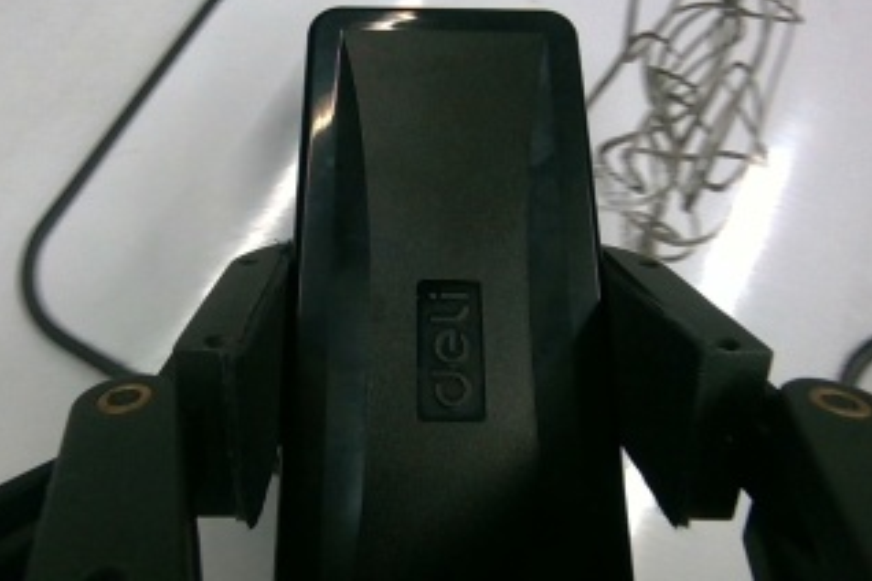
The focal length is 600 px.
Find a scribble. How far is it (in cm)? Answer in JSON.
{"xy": [706, 53], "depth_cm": 14.0}
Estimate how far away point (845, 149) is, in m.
0.132
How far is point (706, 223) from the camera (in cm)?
12.7
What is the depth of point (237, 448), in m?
0.066
